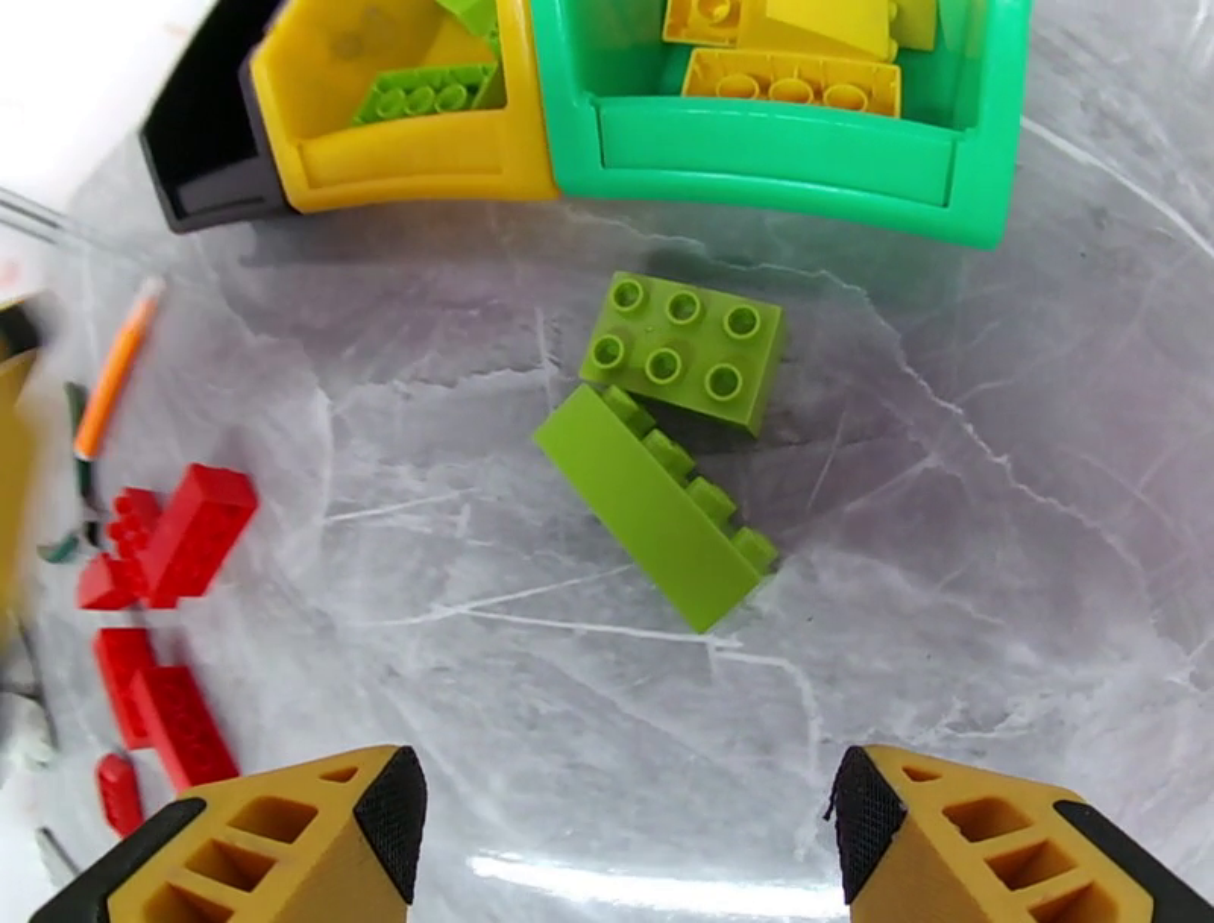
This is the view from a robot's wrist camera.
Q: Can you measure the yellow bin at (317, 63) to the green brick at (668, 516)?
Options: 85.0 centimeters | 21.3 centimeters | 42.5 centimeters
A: 21.3 centimeters
